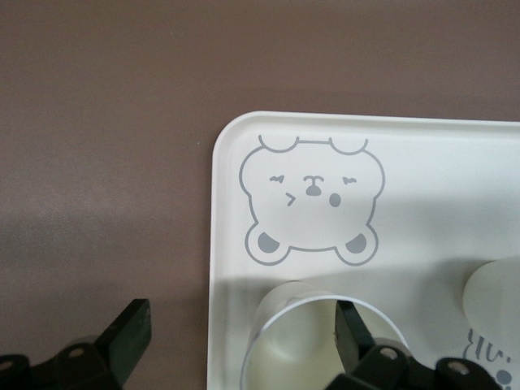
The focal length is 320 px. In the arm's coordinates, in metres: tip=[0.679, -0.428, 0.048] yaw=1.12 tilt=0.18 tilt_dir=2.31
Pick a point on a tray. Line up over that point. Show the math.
Tray: pixel (422, 186)
Where the gripper would land: (242, 295)
Offset right in the image ≈ 0.130 m
Offset up in the image ≈ 0.074 m
Image right, in the arm's axes = (cos(yaw), sin(yaw)) = (cos(1.12), sin(1.12)) = (0.436, 0.900)
Image up, in the arm's axes = (-sin(yaw), cos(yaw)) = (-0.900, 0.436)
Move = offset right · image right + offset up · image up = 0.130 · (0.436, 0.900) + 0.074 · (-0.900, 0.436) = (-0.010, 0.149) m
Target = tip + move = (0.679, -0.428) + (-0.010, 0.149) = (0.669, -0.279) m
Distance to move = √((-0.010)² + 0.149²) = 0.149 m
Already lined up (within 0.02 m)? 0.149 ≥ 0.02, so no
